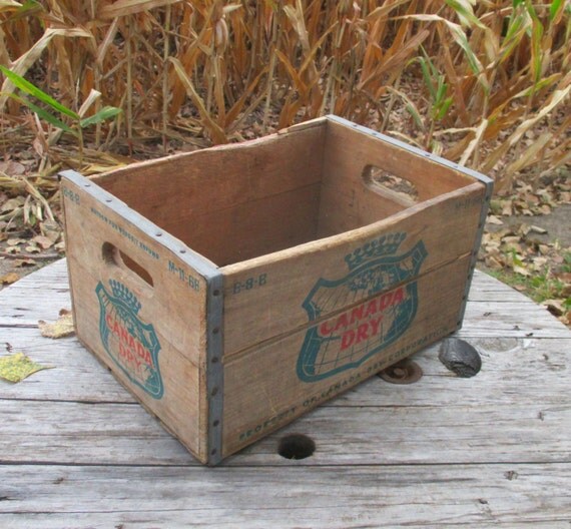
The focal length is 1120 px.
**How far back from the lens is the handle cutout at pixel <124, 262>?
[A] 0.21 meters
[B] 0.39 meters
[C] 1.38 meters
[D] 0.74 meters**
[C]

